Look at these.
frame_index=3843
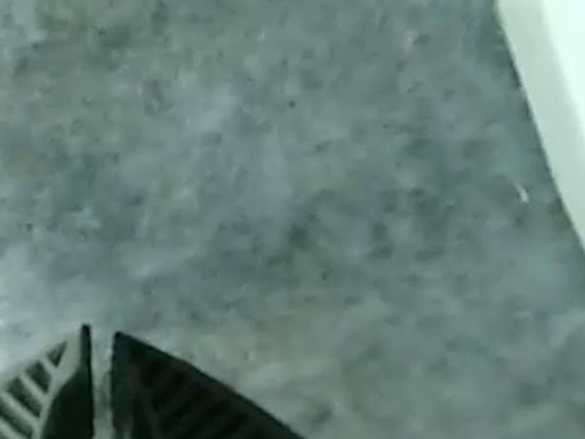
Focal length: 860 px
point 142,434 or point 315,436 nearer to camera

point 142,434

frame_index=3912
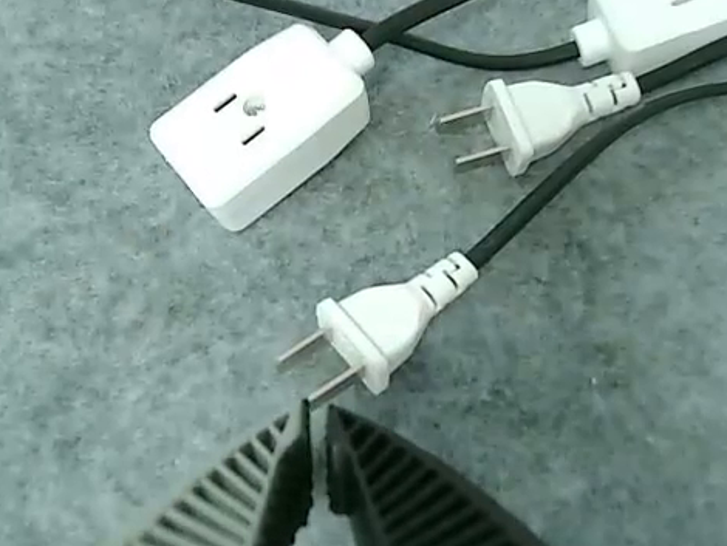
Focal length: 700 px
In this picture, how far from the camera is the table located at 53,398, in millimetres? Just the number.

150

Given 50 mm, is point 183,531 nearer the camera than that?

No

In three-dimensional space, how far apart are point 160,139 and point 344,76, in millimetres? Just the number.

42

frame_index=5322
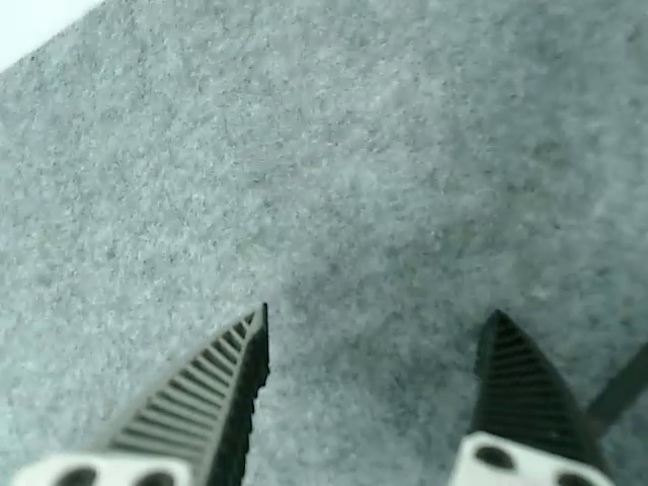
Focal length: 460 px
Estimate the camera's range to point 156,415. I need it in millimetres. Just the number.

86

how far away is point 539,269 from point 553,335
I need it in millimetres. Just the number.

18

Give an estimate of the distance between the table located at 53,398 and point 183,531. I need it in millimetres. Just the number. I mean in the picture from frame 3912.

73

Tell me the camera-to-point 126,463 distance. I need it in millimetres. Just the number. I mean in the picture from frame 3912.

145

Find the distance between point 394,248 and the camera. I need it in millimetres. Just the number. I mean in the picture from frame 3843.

121

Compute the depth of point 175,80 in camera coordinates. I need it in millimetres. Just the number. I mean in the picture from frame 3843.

111

